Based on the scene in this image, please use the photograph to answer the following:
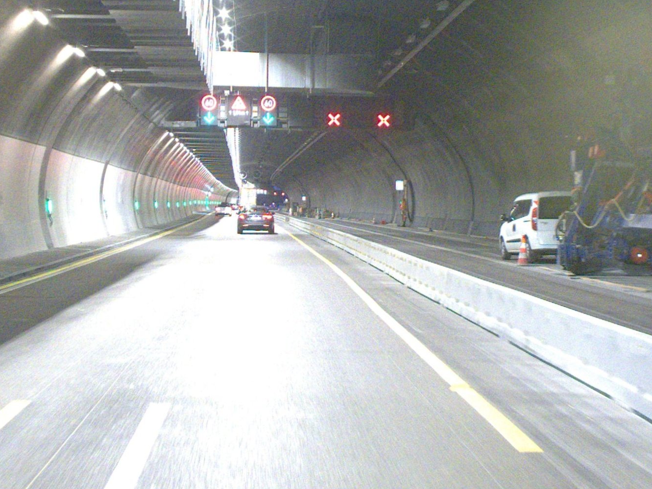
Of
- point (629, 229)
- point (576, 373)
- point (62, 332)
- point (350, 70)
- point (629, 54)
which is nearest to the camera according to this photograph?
point (576, 373)

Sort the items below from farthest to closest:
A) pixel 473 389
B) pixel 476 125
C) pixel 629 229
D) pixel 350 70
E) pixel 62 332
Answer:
1. pixel 476 125
2. pixel 350 70
3. pixel 629 229
4. pixel 62 332
5. pixel 473 389

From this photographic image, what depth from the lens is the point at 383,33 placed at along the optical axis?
2263 inches

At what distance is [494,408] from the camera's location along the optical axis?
12617 mm

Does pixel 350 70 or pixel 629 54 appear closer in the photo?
pixel 629 54

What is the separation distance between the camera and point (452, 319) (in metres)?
22.1

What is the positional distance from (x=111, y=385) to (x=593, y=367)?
407cm

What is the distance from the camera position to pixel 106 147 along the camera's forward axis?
202 feet

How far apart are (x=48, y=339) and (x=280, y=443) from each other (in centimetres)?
845

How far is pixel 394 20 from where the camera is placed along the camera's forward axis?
5868 cm

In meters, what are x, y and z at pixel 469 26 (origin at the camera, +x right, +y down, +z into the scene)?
(4.54, -6.85, 53.09)

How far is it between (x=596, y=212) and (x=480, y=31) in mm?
15496

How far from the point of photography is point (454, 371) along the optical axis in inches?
607

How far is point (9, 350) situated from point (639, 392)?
722 cm

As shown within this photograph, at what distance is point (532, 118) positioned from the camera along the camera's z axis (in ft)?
196

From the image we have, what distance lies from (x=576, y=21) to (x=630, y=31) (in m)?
3.37

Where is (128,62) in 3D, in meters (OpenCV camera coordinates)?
(-5.57, -5.07, 47.01)

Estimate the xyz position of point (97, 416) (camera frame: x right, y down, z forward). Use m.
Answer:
(-1.64, 1.22, 11.98)

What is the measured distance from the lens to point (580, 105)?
51.2 metres

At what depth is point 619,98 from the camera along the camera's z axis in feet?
150

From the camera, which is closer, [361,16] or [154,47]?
[154,47]

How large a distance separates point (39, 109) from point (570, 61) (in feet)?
50.0

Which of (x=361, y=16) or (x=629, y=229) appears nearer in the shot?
(x=629, y=229)
